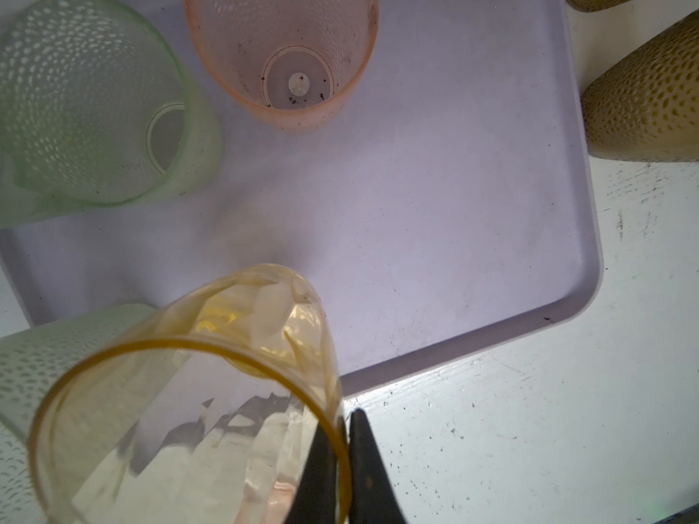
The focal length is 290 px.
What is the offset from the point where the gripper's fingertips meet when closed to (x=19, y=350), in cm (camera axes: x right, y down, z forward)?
(-12.4, -1.7, 1.5)

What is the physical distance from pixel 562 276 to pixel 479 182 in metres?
0.093

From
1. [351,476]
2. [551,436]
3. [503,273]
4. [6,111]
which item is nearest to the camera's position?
[351,476]

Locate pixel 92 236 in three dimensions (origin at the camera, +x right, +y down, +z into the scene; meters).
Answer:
(-0.168, -0.016, 0.187)

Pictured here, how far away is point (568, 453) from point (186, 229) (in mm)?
342

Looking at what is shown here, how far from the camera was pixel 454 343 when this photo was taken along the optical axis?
0.222 m

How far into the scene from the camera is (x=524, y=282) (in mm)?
222

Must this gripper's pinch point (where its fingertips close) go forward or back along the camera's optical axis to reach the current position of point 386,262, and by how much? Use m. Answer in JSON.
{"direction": "forward", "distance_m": 0.114}

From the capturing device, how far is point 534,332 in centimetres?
21.6

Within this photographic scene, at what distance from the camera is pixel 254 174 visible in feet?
0.626

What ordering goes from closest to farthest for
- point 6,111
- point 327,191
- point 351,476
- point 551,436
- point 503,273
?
point 351,476
point 6,111
point 327,191
point 503,273
point 551,436

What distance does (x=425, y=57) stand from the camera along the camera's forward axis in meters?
0.188

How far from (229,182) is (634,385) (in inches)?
13.64

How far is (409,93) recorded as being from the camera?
191 millimetres

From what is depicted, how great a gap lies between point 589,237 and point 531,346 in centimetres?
8.5

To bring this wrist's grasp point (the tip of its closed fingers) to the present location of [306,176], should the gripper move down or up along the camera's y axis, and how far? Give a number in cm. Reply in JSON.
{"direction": "up", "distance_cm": 10.2}

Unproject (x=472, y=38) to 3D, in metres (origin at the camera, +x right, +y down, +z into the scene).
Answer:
(0.079, -0.135, 0.189)

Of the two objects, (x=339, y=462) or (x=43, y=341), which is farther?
(x=43, y=341)

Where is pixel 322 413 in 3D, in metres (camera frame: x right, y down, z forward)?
(-0.007, 0.037, 0.078)

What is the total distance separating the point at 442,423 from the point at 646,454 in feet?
0.601

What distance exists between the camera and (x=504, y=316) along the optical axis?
22.5 centimetres

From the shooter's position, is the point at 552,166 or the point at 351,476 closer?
the point at 351,476

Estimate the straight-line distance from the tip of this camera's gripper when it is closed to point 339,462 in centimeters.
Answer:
2.2

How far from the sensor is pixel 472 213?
0.684 feet

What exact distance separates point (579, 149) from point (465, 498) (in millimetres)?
267

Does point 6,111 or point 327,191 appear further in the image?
point 327,191

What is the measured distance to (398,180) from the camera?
20.0 cm
